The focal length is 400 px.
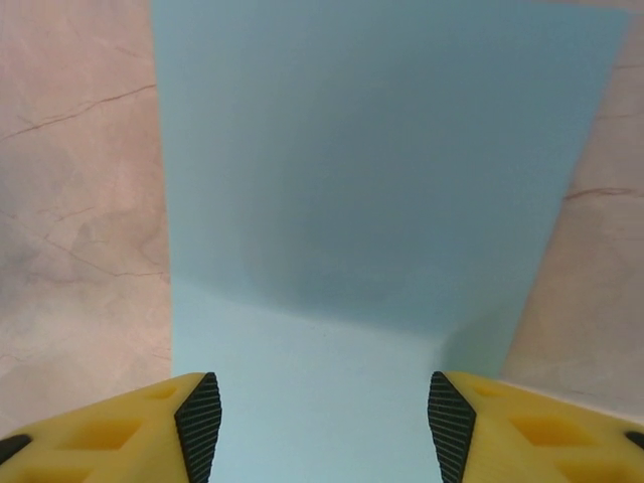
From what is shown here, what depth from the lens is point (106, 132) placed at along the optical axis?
0.110 metres

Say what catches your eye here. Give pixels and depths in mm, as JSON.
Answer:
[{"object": "paper", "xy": [382, 181], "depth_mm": 89}]

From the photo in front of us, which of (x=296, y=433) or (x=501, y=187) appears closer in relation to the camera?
(x=501, y=187)

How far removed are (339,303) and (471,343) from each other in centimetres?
3.4

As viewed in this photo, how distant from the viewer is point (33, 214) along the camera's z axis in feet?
0.440

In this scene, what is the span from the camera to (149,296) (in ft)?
0.425

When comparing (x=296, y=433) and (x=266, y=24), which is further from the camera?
(x=296, y=433)

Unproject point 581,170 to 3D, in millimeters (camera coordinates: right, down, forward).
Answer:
(50, -14, 75)

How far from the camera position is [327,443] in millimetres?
127

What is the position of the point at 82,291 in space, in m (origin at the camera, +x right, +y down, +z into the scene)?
(-0.085, 0.017, 0.141)

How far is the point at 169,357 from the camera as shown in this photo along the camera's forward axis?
138 mm

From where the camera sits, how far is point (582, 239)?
0.079 meters

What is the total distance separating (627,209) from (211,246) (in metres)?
0.097

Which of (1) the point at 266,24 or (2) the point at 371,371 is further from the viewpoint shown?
(2) the point at 371,371

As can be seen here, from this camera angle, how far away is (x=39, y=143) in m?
0.121

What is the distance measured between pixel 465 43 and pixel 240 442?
141 mm

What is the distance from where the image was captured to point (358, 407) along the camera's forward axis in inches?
4.58

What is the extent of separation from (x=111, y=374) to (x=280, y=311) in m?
0.088
